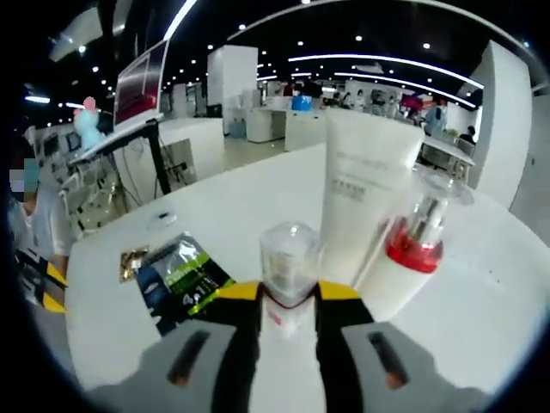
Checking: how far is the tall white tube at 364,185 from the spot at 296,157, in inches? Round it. 20 inches
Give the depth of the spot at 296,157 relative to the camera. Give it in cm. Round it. 59 centimetres
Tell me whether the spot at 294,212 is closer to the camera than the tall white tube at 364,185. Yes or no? no
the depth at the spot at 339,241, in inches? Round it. 5 inches
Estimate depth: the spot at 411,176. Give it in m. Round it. 0.08 metres
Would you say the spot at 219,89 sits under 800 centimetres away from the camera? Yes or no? yes
